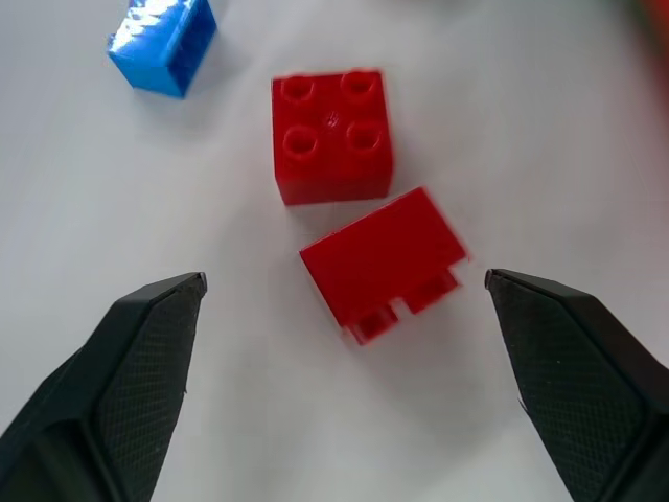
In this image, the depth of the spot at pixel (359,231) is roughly 4 inches.
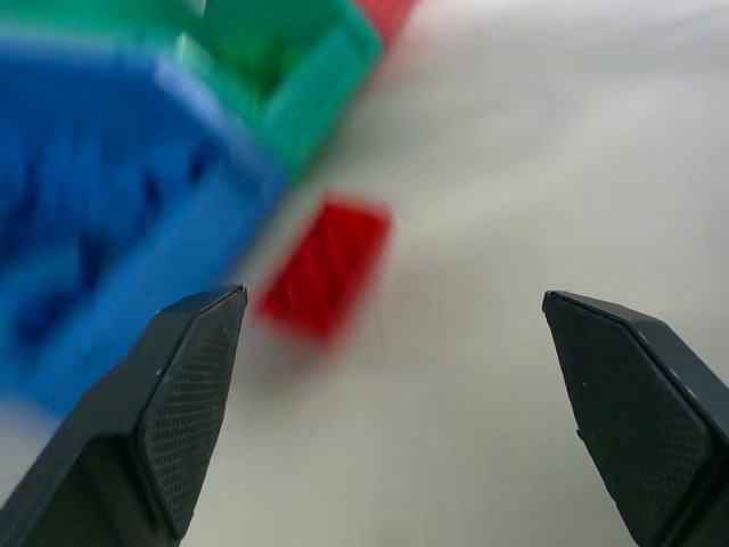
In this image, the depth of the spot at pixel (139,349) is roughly 3 inches.
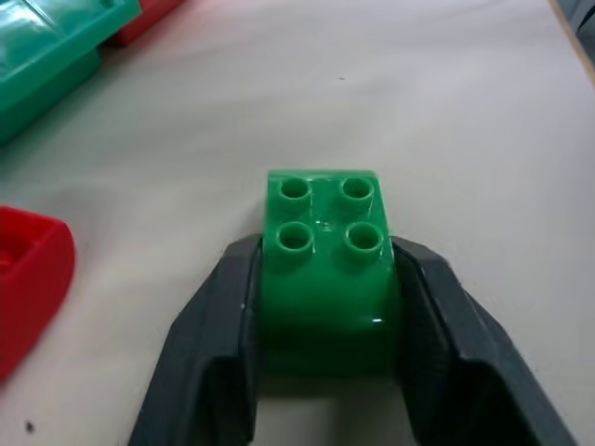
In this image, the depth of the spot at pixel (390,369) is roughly 3 inches.
